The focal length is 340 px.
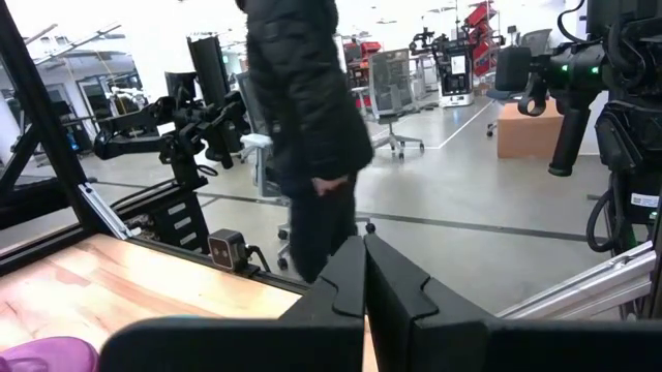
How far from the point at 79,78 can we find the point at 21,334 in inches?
175.15

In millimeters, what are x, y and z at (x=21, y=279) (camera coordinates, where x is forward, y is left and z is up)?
(561, 529, -153)

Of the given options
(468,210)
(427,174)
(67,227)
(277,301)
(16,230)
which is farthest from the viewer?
(427,174)

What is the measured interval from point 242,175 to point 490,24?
10.830ft

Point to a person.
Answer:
[305, 114]

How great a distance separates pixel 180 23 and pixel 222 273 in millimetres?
4238

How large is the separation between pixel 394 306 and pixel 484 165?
3.34 metres

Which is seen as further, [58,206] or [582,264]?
[582,264]

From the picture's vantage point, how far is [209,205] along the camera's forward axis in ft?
10.91

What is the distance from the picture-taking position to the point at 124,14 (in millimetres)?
3626

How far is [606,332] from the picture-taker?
35mm

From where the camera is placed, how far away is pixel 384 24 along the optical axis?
410.4 cm

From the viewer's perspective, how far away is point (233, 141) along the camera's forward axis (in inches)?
32.13

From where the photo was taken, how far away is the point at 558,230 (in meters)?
1.93

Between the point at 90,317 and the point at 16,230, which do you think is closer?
the point at 90,317

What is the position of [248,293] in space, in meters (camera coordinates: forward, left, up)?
(0.408, 0.104, -0.128)

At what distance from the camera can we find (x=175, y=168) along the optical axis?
0.86 m

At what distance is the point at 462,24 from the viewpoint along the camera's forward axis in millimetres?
3729
